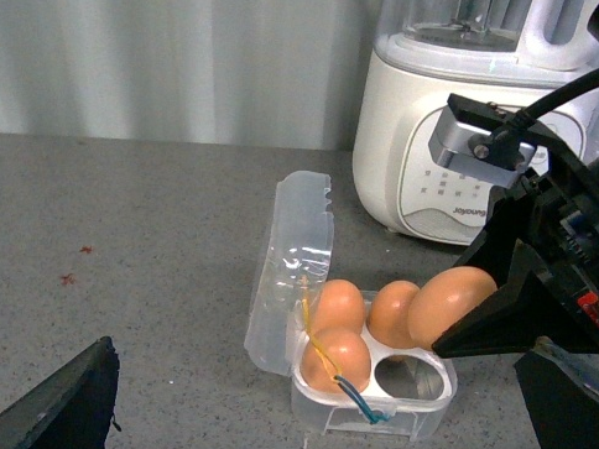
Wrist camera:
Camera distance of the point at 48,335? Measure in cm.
Approximately 34.6cm.
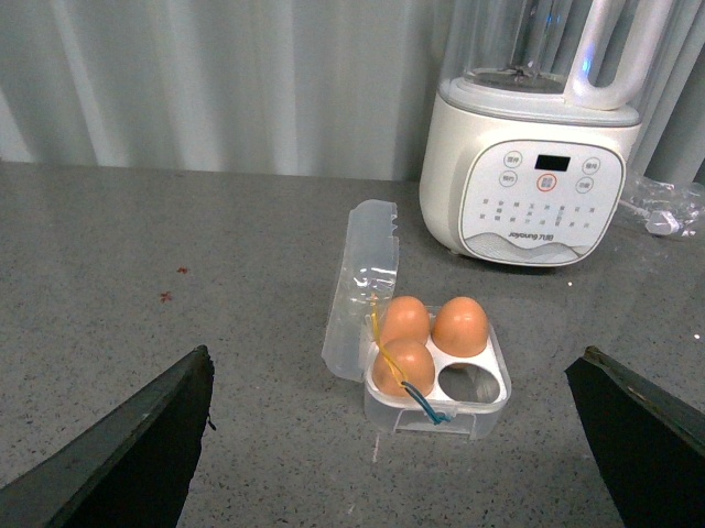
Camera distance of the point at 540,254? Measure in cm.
Approximately 45.5cm.
